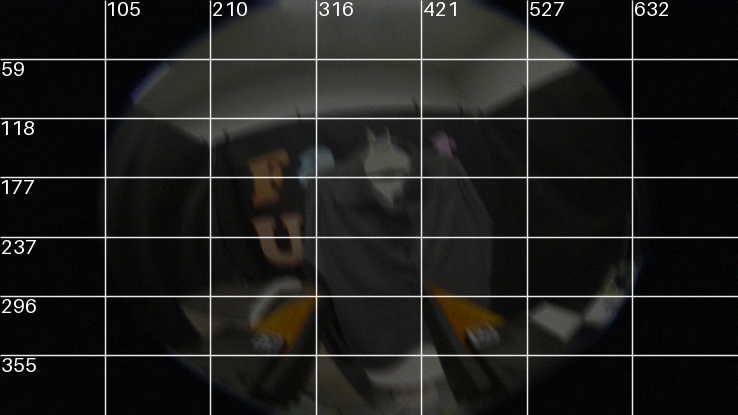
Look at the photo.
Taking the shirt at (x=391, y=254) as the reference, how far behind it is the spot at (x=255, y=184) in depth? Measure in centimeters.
63.8cm
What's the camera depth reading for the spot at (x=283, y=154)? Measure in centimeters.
108.0cm
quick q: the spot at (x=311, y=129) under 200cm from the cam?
yep
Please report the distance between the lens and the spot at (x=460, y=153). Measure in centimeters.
114.1cm
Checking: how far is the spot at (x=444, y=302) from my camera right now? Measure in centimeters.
11.1cm
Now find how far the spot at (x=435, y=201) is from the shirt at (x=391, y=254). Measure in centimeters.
17.7cm
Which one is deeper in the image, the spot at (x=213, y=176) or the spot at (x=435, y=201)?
the spot at (x=213, y=176)
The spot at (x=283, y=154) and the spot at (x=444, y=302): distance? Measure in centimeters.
122.7cm
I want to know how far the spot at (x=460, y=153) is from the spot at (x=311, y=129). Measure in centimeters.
101.2cm
